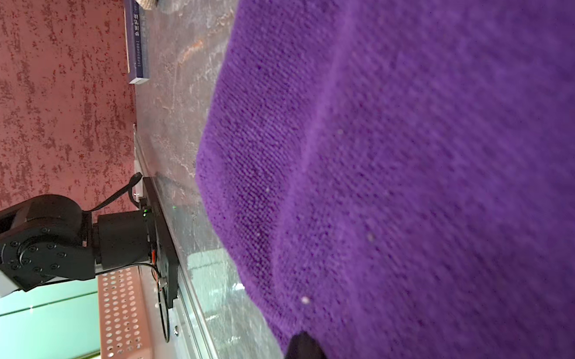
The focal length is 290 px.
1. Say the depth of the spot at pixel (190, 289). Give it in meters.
0.275 meters
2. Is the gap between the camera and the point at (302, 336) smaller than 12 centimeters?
yes
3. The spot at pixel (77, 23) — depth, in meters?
0.535 meters
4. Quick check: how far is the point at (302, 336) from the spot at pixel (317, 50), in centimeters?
7.4 centimeters
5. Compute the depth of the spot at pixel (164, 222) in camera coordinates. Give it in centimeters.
36.4 centimeters
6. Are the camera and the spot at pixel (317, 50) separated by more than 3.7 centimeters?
yes
